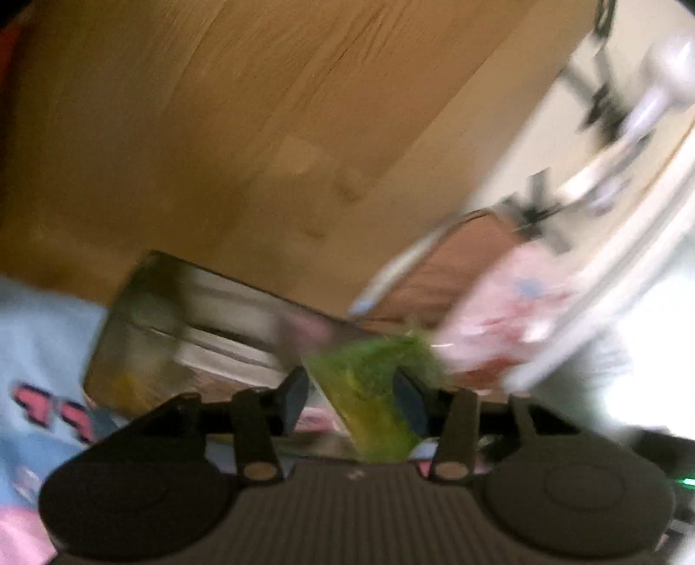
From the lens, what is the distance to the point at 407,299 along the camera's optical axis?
1.286ft

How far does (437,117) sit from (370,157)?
2.47 inches

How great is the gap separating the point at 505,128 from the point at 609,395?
1.702 ft

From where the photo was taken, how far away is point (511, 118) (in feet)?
0.764

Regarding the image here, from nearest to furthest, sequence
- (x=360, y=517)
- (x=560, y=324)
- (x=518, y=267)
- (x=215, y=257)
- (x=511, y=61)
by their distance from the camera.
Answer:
1. (x=360, y=517)
2. (x=511, y=61)
3. (x=215, y=257)
4. (x=518, y=267)
5. (x=560, y=324)

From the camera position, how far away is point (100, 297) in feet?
0.713

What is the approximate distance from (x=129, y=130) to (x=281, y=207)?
0.142 m

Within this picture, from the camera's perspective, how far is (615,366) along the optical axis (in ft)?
1.477

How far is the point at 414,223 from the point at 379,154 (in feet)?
0.296

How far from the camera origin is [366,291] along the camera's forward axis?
0.384 meters

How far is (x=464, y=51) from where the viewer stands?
178mm

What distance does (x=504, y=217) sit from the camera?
34.5cm

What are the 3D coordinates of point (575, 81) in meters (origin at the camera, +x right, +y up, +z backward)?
(0.238, 0.236, -0.228)

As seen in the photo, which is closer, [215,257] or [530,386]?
[215,257]

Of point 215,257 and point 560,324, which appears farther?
point 560,324

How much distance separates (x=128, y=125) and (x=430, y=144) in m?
0.232

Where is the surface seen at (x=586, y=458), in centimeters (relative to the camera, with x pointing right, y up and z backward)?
(5.3, -3.7, -5.4)

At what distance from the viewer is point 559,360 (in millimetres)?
539

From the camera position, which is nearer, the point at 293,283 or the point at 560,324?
the point at 293,283

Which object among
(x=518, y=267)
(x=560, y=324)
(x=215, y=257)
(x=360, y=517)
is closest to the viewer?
(x=360, y=517)

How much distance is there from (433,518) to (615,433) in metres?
0.633

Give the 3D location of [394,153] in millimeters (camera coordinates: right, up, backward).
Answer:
(31, 116, -238)

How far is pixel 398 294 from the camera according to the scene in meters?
0.385
